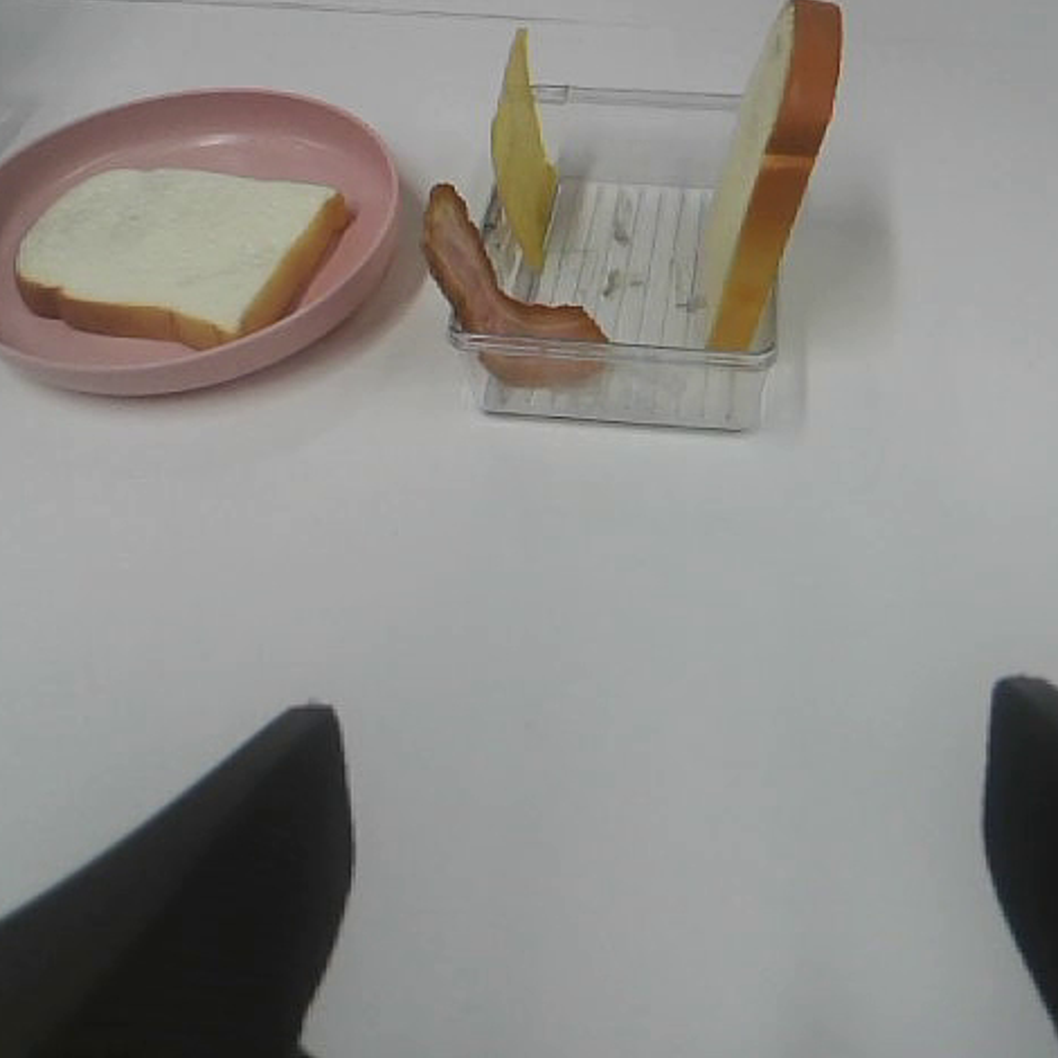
Which side edge of the image, left or right, would the pink plate located at (253, 133) reach if pushed sideways along the longest route out?
right

If the frame stays fixed, which way must the picture move to put the pink plate located at (253, 133) in the centre, left or right?
right

